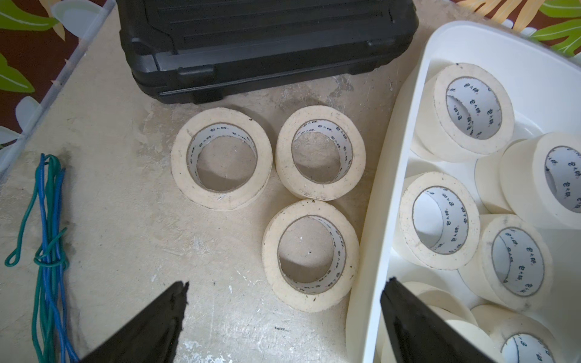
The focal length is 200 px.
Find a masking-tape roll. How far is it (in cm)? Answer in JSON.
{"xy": [313, 296], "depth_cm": 22.2}
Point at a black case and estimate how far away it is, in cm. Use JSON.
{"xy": [204, 49], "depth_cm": 21.6}
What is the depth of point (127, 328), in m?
0.066
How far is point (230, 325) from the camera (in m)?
0.239
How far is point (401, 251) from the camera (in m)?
0.264
